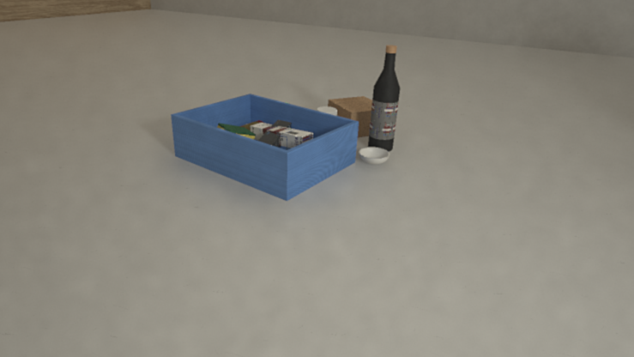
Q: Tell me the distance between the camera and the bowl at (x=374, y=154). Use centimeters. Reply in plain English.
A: 128.9 centimetres, roughly.
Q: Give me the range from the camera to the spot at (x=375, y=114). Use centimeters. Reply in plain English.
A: The spot at (x=375, y=114) sits about 129.5 centimetres away.
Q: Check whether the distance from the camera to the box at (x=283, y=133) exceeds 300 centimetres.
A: No.
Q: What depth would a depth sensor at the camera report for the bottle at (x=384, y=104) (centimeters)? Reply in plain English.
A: I'd estimate 126.9 centimetres.
